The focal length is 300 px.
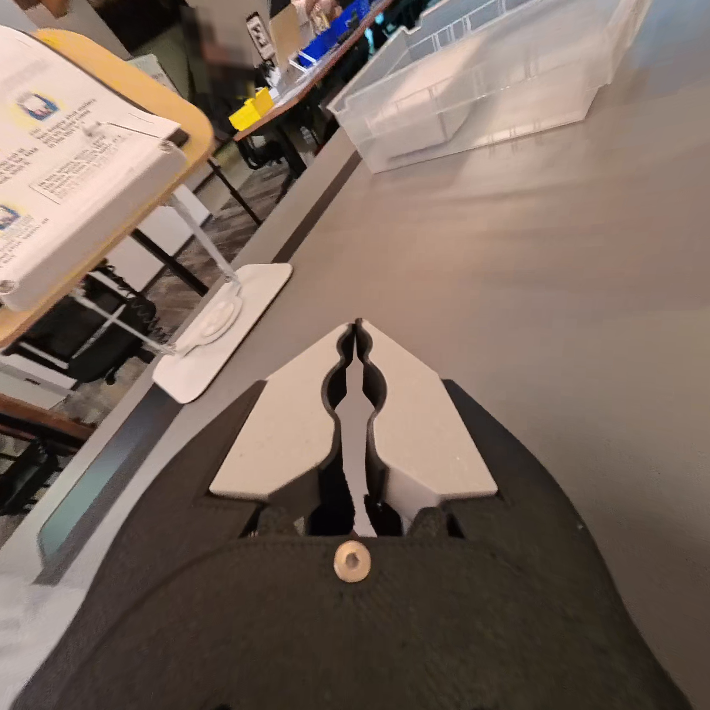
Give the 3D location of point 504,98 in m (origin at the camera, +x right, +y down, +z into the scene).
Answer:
(0.146, -0.251, 0.292)

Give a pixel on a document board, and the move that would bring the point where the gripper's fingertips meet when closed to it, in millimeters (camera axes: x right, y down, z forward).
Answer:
(69,161), offset (-285, -178, 146)

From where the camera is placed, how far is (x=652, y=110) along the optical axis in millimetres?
245

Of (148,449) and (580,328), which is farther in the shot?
(148,449)

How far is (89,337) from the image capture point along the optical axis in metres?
1.720

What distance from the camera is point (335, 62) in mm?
2027

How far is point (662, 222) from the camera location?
188 mm

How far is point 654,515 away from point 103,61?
23.70 inches

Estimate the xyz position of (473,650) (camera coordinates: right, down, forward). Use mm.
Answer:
(16, 40, 40)

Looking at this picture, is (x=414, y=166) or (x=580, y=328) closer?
(x=580, y=328)

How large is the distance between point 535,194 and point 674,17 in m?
0.262

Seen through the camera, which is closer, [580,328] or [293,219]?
[580,328]

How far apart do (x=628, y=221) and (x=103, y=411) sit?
3181mm

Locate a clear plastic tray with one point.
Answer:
(480, 88)

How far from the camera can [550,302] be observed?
0.196m

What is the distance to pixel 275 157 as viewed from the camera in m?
2.706

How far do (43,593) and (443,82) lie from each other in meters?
0.583

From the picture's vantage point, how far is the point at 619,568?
118 millimetres

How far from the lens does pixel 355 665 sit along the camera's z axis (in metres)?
0.039

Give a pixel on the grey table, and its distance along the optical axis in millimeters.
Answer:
(499, 288), 222 millimeters
